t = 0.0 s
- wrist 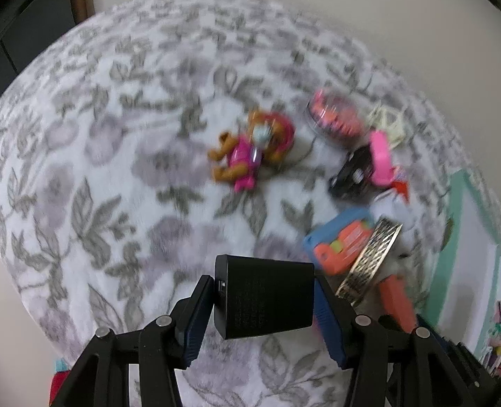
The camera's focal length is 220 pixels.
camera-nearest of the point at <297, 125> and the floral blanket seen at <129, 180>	the floral blanket seen at <129, 180>
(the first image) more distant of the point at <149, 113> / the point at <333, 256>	the point at <149, 113>
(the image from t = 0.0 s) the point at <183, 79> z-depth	20.8 centimetres
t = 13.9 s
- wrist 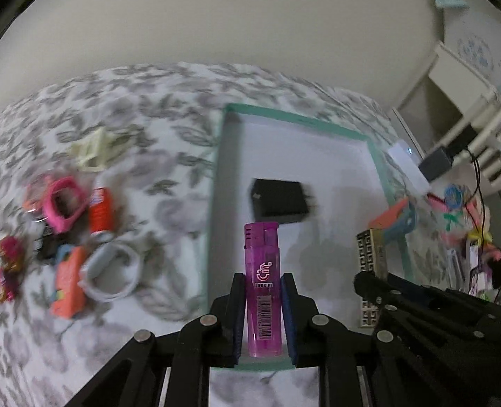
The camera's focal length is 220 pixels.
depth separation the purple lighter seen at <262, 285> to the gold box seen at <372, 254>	3.0 centimetres
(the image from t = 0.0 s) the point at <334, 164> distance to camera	20.2 centimetres
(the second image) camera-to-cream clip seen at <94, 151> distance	19.3 centimetres
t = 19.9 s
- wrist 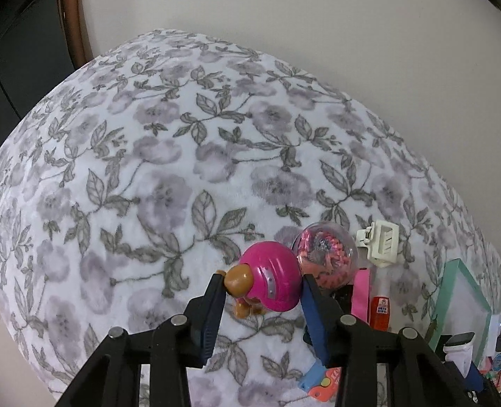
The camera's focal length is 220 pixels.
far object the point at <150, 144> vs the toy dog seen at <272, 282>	the point at <150, 144>
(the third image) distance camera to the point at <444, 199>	30.2 centimetres
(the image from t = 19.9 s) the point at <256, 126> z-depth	28.5 centimetres
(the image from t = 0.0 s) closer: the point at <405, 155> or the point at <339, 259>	the point at <339, 259>
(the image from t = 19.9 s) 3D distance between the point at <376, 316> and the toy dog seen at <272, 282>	16.9 centimetres
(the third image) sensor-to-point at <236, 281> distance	10.4 centimetres
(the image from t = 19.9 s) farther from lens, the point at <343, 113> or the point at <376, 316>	the point at <343, 113>
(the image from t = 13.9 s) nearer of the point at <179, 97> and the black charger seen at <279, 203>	the black charger seen at <279, 203>
